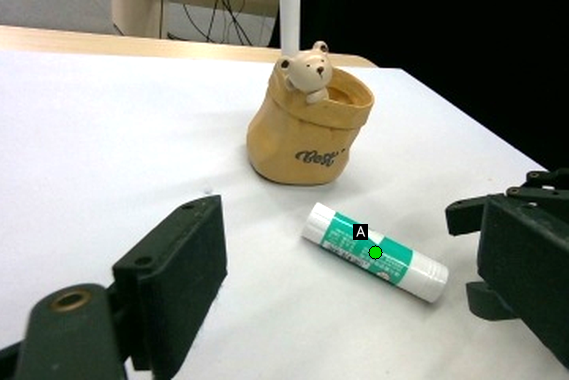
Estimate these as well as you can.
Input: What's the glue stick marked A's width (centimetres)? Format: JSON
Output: {"value_cm": 2.5}
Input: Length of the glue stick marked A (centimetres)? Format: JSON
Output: {"value_cm": 9.7}
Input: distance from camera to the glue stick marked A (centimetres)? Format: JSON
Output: {"value_cm": 21.8}
